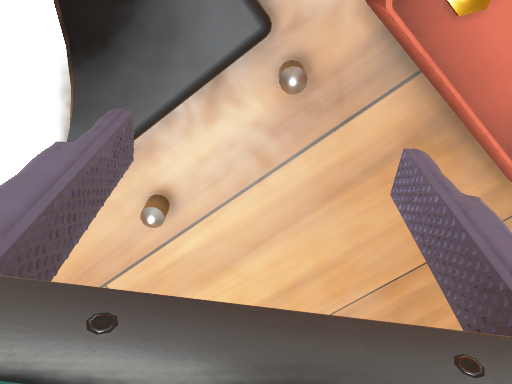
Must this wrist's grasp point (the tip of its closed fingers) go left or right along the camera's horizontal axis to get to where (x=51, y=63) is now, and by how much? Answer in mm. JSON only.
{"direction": "left", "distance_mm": 75}

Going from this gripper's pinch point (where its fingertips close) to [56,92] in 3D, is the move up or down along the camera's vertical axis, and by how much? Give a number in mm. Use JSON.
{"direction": "up", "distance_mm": 18}

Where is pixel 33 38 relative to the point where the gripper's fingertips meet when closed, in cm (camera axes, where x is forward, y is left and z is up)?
(-5.4, 7.9, 3.4)

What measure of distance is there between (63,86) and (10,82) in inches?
0.68

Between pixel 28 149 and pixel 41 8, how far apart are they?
5.1cm

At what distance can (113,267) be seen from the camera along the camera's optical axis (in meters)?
0.38

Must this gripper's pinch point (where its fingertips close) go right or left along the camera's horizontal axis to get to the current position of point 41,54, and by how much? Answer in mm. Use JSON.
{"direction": "left", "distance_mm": 78}

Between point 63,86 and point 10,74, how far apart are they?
1.7 centimetres

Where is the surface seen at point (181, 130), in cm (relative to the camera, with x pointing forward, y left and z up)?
(32.6, 5.3, 4.4)

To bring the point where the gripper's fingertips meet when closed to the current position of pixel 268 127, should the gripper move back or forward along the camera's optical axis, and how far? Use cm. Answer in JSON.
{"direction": "forward", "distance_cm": 11.6}

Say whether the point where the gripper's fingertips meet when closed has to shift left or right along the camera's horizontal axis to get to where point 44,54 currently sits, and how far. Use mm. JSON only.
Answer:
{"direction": "left", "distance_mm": 77}

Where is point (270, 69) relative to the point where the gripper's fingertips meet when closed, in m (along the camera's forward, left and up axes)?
(0.098, -0.005, 0.065)

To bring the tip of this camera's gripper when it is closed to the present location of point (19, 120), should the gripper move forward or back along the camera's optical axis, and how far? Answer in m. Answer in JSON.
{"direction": "back", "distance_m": 0.042}

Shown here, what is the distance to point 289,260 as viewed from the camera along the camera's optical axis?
0.37 meters

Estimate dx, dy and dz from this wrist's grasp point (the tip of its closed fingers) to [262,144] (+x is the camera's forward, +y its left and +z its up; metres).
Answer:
(0.122, 0.000, 0.017)

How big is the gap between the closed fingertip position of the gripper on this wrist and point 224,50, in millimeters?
106

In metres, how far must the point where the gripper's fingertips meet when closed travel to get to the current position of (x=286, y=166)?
0.13

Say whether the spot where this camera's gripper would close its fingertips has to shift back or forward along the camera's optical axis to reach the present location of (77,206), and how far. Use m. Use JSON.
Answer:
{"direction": "back", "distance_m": 0.066}

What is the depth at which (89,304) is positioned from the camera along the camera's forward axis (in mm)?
74

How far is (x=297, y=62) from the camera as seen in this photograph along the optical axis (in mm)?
298
